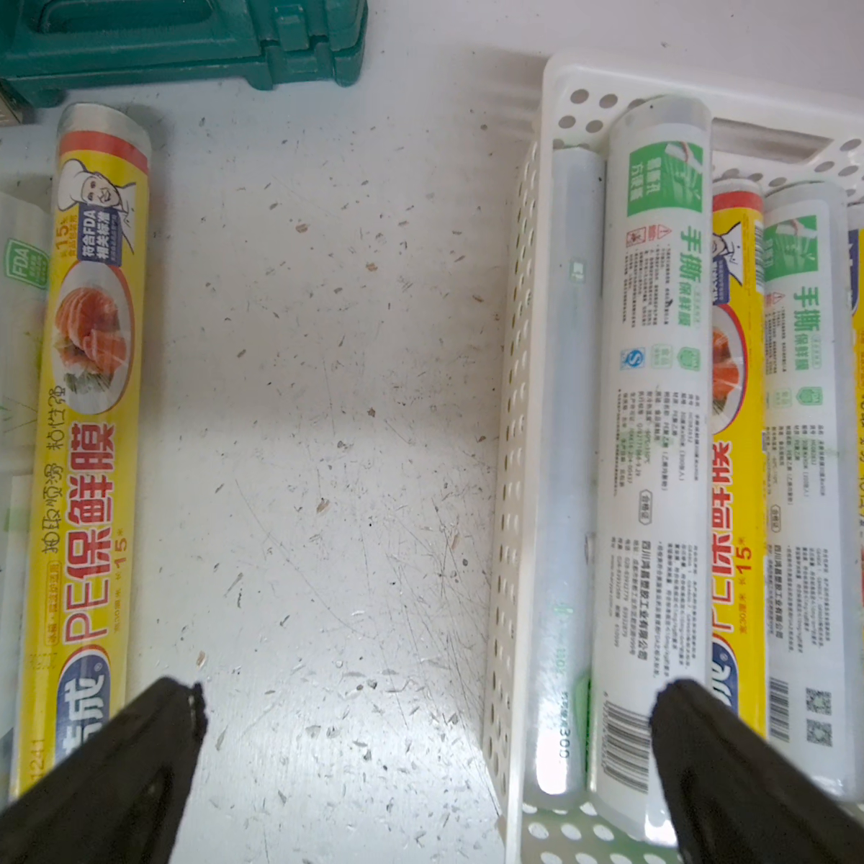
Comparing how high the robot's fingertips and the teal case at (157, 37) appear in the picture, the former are lower.
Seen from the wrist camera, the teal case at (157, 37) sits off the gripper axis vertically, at 14 centimetres up.
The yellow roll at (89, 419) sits 21 centimetres from the gripper's fingertips.
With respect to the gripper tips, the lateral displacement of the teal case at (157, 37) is 14 centimetres left.
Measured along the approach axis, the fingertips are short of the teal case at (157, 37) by 24 centimetres.
